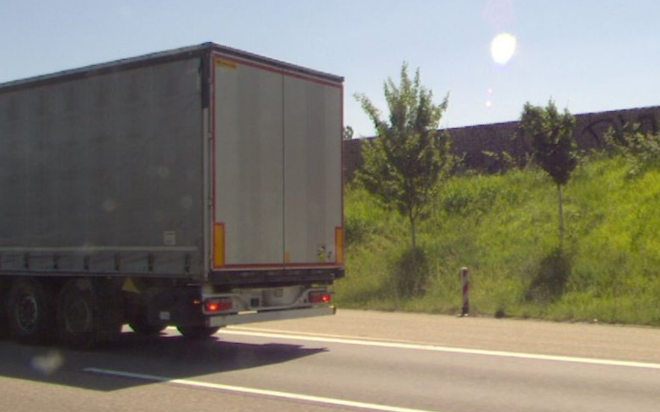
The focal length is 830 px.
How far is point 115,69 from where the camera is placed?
40.1 feet

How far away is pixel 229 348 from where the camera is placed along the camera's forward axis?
12528 mm

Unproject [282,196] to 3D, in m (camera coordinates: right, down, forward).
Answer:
(-0.61, -0.12, 11.59)

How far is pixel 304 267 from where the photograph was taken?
1186cm

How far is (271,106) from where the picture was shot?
1151cm

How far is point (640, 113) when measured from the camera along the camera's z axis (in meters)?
25.4

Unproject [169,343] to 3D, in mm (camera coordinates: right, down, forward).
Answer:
(-2423, 2056, 13284)

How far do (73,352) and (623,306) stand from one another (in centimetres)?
1161

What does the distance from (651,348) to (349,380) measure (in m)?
5.15

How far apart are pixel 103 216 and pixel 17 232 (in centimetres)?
219

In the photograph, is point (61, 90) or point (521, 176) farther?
point (521, 176)

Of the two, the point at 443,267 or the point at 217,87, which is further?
the point at 443,267

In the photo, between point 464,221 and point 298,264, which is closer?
point 298,264

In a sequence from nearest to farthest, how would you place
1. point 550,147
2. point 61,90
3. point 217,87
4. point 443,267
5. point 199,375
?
point 199,375 < point 217,87 < point 61,90 < point 550,147 < point 443,267

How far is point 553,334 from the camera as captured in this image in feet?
45.5

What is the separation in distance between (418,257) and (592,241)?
18.8ft

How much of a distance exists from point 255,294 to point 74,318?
308cm

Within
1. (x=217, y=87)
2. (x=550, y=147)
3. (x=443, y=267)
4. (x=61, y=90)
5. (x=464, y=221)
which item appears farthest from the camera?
(x=464, y=221)

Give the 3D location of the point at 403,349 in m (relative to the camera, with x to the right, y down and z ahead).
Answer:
(1.08, 2.01, 11.94)

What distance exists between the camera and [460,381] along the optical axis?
906cm

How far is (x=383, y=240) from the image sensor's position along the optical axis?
1109 inches

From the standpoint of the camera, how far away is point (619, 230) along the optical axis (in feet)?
69.9

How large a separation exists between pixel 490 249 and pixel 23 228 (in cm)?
1370
